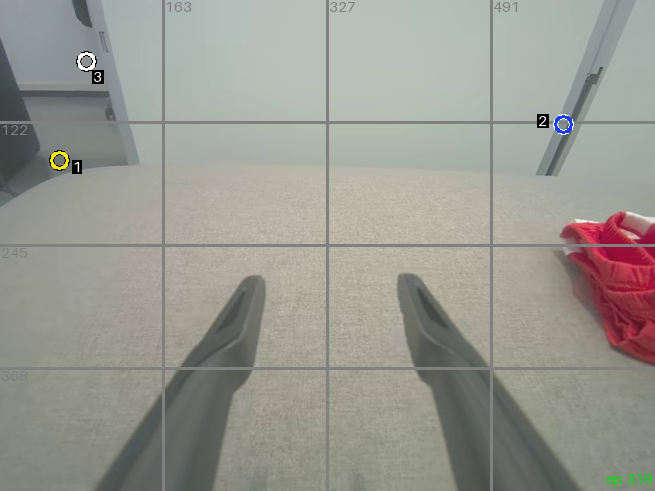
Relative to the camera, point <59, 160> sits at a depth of 1.5 m.
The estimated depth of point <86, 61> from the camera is 2.0 m.
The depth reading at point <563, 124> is 0.7 m.
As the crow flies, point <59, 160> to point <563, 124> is 1.9 m.
